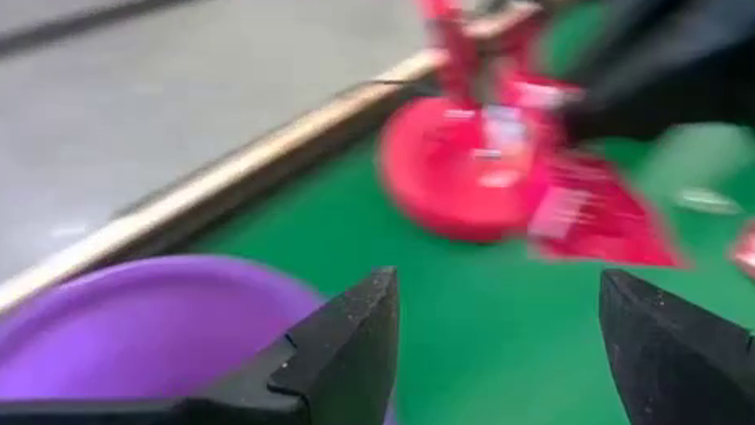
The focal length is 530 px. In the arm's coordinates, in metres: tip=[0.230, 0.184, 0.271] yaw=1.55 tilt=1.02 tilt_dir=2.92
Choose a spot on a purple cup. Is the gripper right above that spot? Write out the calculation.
Purple cup: at (140, 331)
Spot straight below the gripper: below the picture
Gap right in the picture ≈ -0.109 m
Gap up in the picture ≈ 0.048 m
Picture right, in the arm's axes = (cos(yaw), sin(yaw)) = (cos(1.55), sin(1.55)) = (0.021, 1.000)
Picture up, in the arm's axes = (-sin(yaw), cos(yaw)) = (-1.000, 0.021)
Move = gap right * picture right + gap up * picture up = -0.109 * (0.021, 1.000) + 0.048 * (-1.000, 0.021) = (-0.050, -0.108) m
Target = tip + move = (0.230, 0.184) + (-0.050, -0.108) = (0.180, 0.076) m
Distance to move = sqrt((-0.050)^2 + (-0.108)^2) = 0.119 m
Lined up (within 0.02 m)? 0.119 >= 0.02, so no
